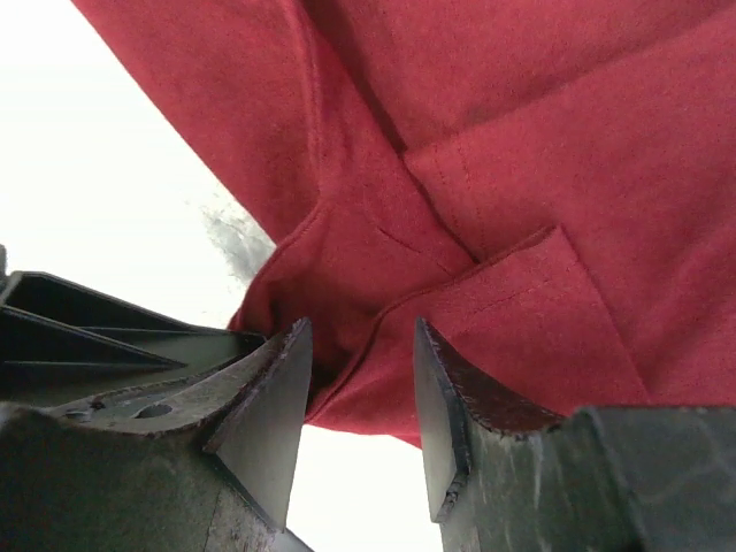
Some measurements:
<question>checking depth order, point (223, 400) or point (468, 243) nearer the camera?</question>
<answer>That's point (223, 400).</answer>
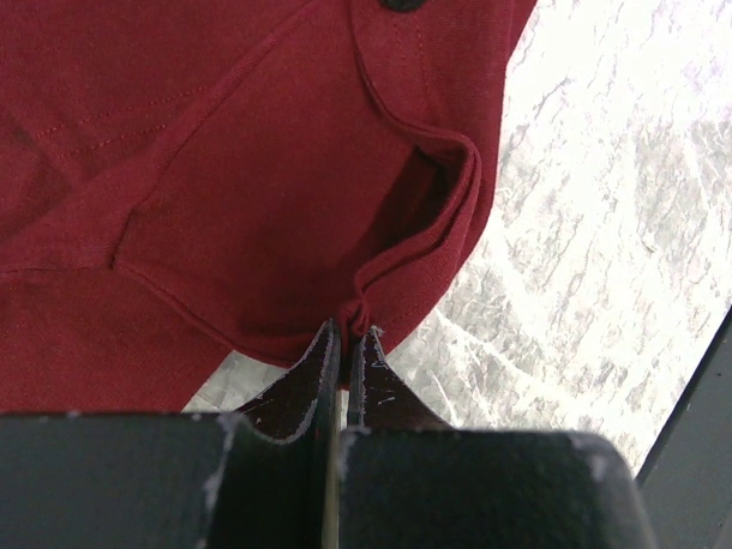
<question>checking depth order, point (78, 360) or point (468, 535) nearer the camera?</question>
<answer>That's point (468, 535).</answer>
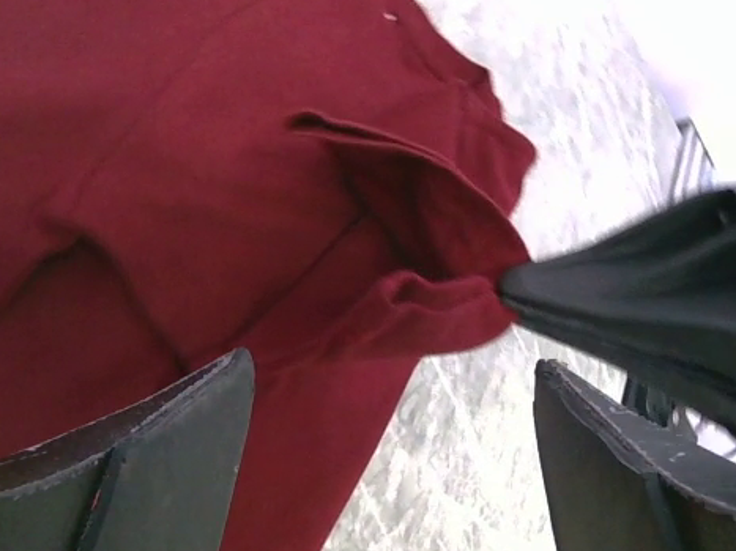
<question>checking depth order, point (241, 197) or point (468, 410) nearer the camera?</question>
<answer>That's point (241, 197).</answer>
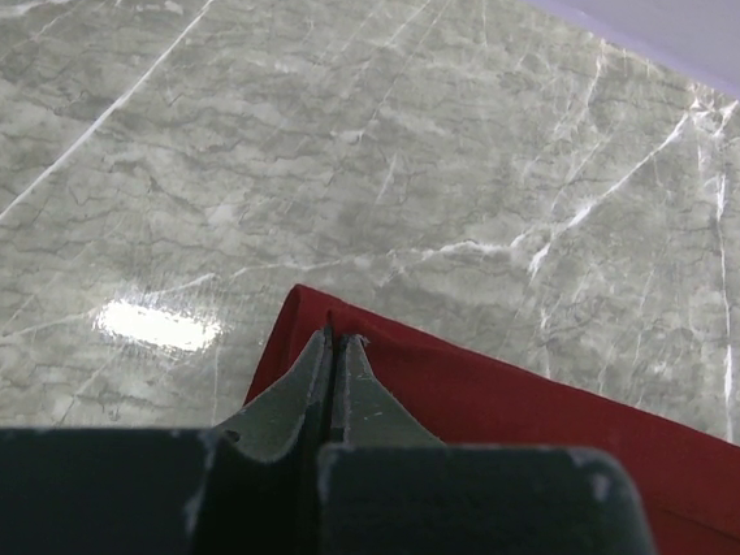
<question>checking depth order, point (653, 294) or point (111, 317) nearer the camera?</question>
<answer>That's point (111, 317).</answer>
